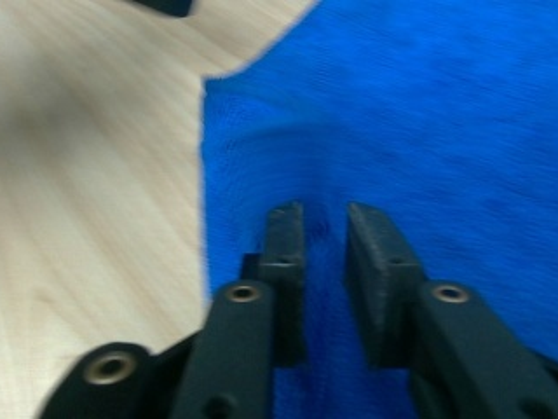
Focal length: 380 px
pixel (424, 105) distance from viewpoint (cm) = 14.7
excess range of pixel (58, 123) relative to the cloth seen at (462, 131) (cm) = 6.2
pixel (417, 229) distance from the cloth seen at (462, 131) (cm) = 4.4
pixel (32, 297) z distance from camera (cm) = 14.8
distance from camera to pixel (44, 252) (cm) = 15.8
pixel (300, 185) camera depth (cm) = 12.8
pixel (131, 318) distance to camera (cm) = 13.4
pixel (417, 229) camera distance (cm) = 12.3
